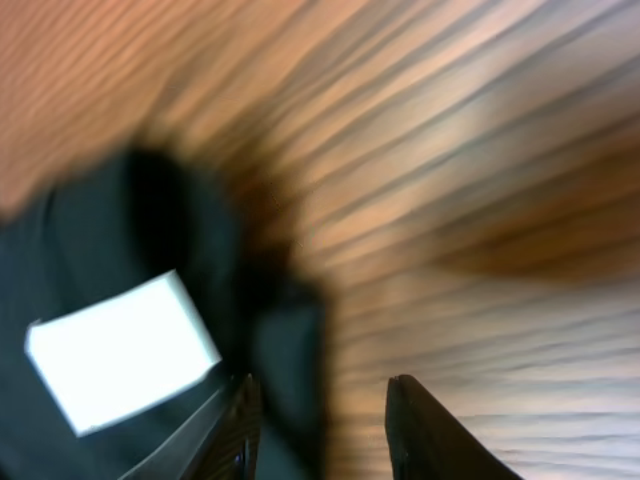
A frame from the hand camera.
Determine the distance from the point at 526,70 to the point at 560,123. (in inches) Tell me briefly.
The point at 560,123 lies at a distance from the point at 526,70 of about 0.6 in.
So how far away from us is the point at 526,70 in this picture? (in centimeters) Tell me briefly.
The camera is separated from the point at 526,70 by 9.8 cm.
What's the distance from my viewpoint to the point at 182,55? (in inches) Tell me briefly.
The distance between the lens and the point at 182,55 is 5.6 in.
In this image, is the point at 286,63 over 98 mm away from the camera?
Yes
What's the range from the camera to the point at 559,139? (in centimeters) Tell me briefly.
The point at 559,139 is at a depth of 9.9 cm.
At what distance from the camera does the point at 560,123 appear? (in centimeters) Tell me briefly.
The point at 560,123 appears at a camera distance of 9.8 cm.
